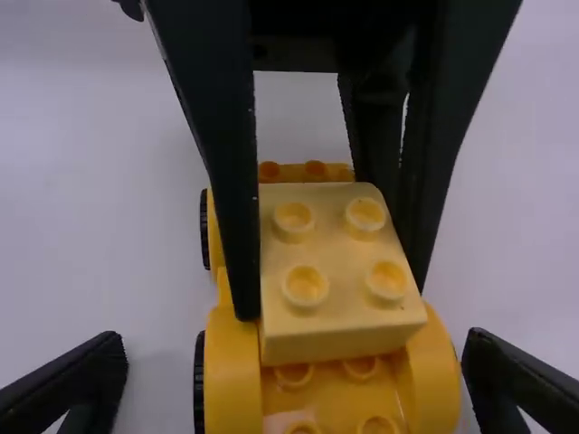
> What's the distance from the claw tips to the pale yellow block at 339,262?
3.3 centimetres.
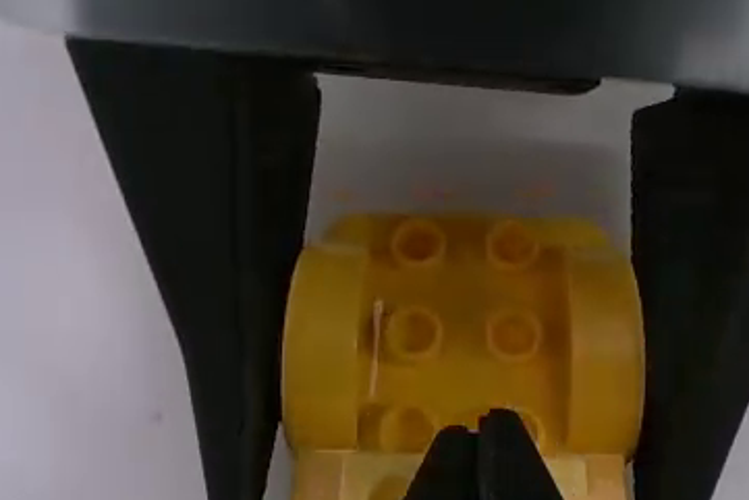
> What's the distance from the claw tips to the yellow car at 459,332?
2.9 centimetres.
